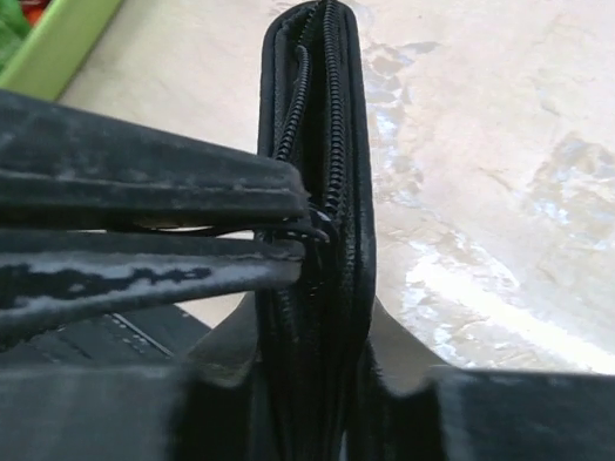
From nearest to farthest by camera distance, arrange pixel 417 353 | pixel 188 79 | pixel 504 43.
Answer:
pixel 417 353 < pixel 504 43 < pixel 188 79

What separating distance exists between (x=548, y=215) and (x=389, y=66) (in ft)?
0.665

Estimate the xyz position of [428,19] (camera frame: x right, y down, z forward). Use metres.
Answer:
(0.120, -0.209, 0.449)

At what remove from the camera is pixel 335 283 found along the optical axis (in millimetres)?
89

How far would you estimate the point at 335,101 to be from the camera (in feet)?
0.342

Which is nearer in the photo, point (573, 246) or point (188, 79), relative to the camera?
point (573, 246)

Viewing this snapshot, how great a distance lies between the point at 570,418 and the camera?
0.102 ft

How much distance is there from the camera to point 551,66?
40.6 cm

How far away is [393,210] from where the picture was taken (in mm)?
404

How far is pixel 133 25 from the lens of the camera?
53.8 centimetres

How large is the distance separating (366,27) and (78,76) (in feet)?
1.097

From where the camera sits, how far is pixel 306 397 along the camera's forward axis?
9.2 centimetres

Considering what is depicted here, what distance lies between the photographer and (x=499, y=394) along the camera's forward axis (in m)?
0.032

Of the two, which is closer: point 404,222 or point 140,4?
point 404,222

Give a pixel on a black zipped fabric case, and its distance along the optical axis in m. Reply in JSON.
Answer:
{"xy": [329, 115], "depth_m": 0.103}

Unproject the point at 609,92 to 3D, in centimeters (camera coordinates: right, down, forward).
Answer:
(26.2, -12.0, 38.7)

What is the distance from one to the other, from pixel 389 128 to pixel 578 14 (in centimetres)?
20.4

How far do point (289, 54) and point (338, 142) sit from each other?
0.031 m
